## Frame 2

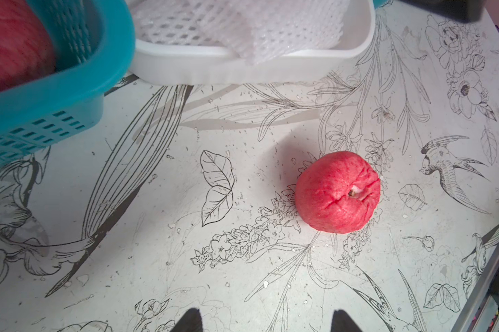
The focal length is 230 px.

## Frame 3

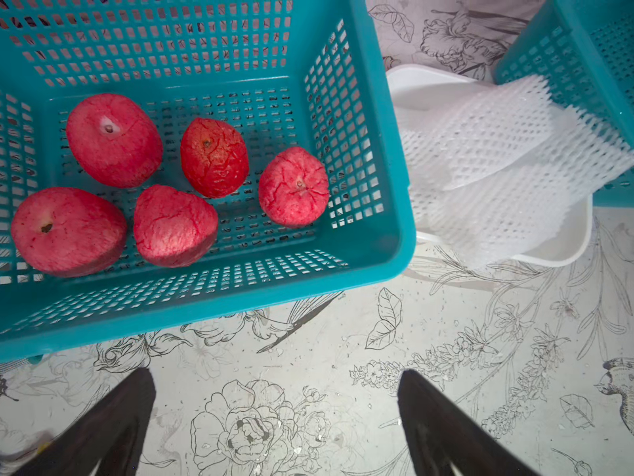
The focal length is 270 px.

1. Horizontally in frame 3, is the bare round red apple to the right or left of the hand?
left
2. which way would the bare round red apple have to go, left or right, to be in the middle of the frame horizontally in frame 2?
left
